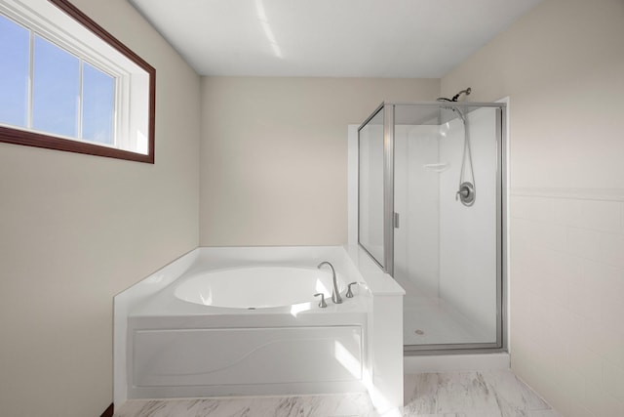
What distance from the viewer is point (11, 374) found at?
106 centimetres

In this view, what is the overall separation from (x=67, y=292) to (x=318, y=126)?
2295mm

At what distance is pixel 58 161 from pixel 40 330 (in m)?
0.69

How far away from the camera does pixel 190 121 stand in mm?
2664

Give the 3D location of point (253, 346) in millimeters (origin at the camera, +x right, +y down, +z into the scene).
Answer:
(-338, 801, 1717)

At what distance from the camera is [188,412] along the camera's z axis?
5.27ft

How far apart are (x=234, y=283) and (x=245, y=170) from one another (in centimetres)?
108

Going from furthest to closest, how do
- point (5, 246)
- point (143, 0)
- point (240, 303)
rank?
point (240, 303) → point (143, 0) → point (5, 246)

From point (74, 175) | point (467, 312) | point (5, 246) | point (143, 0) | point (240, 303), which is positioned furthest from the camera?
point (240, 303)

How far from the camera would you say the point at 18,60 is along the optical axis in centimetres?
123

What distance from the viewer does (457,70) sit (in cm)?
260

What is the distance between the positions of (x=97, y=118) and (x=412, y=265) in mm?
2191

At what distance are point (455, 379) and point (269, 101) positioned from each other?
2.71 meters

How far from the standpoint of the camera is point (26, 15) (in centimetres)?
125

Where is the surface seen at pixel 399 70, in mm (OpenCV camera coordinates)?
(804, -1266, 2715)

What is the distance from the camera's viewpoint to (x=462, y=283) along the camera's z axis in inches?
82.3

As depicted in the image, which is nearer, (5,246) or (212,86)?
(5,246)

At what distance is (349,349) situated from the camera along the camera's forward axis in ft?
5.71

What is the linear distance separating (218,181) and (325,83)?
1.41 meters

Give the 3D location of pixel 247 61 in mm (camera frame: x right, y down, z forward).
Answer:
(-552, -1253, 2508)

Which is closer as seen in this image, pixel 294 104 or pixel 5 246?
pixel 5 246

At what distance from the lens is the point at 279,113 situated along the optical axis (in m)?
2.89

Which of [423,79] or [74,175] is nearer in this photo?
[74,175]
